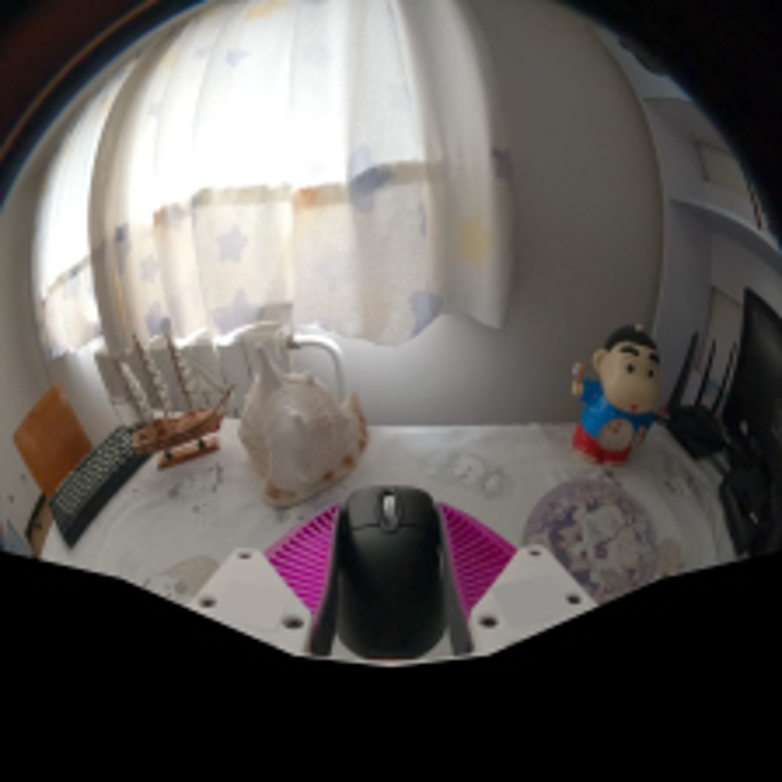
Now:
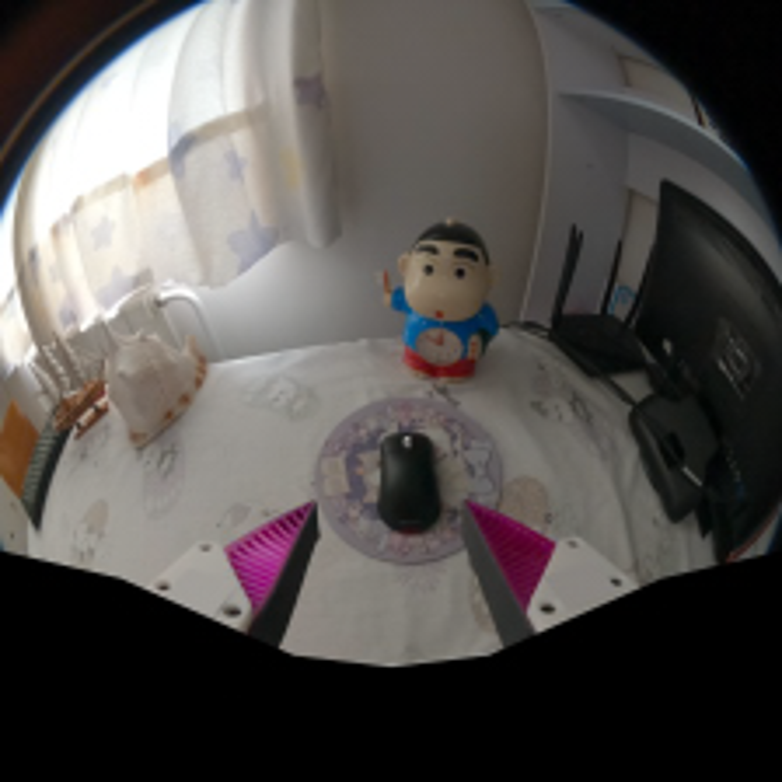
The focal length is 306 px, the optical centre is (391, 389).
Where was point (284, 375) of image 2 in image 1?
[467, 450]
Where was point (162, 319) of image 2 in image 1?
[289, 363]
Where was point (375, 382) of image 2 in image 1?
[556, 465]
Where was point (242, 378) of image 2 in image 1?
[418, 448]
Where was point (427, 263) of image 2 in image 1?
[630, 363]
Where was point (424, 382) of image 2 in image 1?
[595, 466]
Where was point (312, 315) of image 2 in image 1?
[455, 392]
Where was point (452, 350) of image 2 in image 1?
[621, 438]
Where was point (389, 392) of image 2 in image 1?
[571, 475]
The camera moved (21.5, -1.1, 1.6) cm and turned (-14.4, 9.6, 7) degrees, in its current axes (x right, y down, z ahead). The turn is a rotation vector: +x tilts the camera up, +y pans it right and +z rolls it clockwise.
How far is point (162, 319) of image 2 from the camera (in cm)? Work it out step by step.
Match in image 1: (289, 363)
Lens distortion: too large to triangulate
Depth ≈ 60.0 cm
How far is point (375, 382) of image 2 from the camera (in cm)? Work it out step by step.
Match in image 1: (556, 465)
Lens distortion: too large to triangulate
Depth ≈ 45.5 cm
